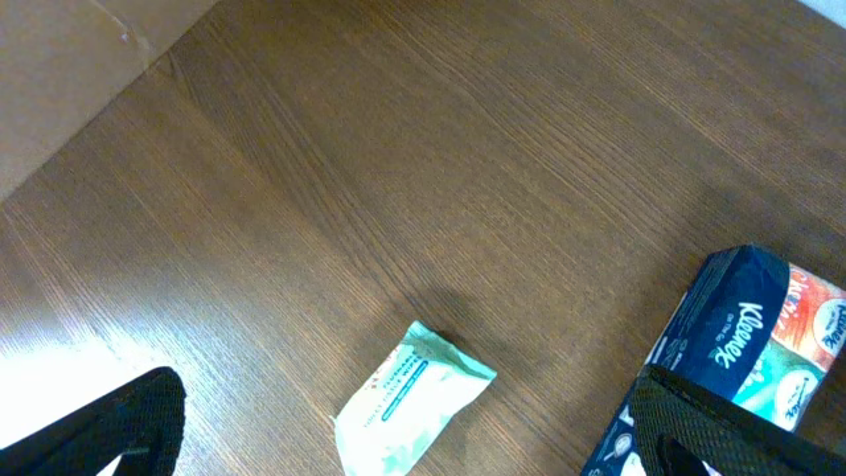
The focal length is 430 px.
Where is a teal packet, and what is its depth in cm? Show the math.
Pixel: (427, 381)
Endpoints: (368, 379), (436, 436)
Span in the image = √((436 - 368)² + (436 - 379)²) = 89 px
Real span ≈ 6.2 cm
Depth = focal length × real span / span in the image = 430 × 6.2 / 89 = 30.0 cm
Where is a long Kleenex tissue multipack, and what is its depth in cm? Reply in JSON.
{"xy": [750, 341], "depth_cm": 25.8}
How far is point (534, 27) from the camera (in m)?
0.385
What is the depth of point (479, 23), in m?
0.392
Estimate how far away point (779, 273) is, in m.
0.268
